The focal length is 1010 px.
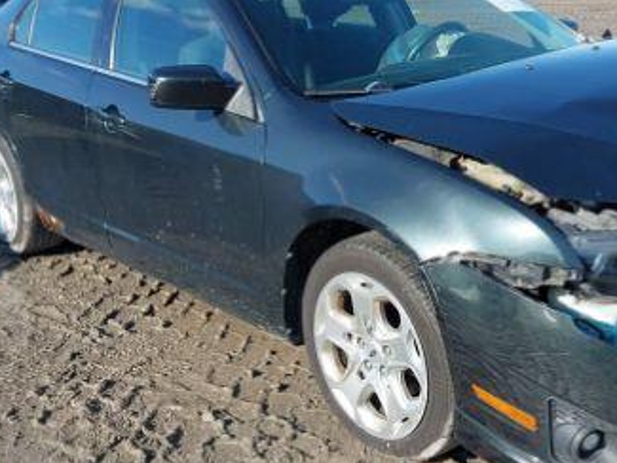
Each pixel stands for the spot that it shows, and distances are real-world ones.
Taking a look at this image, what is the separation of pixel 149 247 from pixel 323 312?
3.87 feet

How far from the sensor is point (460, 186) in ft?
9.61

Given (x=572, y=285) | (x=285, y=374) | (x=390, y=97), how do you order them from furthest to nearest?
(x=285, y=374) → (x=390, y=97) → (x=572, y=285)

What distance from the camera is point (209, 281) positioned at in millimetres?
4050

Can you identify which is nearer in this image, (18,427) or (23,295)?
(18,427)

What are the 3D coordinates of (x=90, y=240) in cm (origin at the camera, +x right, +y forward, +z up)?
(-102, 488, -4)

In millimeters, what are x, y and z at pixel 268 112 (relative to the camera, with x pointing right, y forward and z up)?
(-140, 3614, 423)

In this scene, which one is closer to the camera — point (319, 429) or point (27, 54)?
point (319, 429)

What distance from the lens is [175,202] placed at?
4.09m

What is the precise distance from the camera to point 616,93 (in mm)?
3226

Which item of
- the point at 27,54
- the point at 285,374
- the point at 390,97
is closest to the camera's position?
the point at 390,97

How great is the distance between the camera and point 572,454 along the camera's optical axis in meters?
2.75

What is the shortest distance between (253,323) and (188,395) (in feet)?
1.24

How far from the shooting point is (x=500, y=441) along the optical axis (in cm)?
289

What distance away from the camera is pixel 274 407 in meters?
3.80

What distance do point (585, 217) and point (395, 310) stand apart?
70cm

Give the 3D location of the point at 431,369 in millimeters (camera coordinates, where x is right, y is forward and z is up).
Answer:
(373, 3032, -415)

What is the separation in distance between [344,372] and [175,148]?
1.16 metres

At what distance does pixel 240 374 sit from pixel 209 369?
0.15 metres

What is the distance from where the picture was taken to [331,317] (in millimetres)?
3433

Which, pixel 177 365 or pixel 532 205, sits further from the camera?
pixel 177 365

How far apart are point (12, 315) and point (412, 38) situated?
236cm

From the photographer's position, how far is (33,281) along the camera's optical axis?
17.8ft
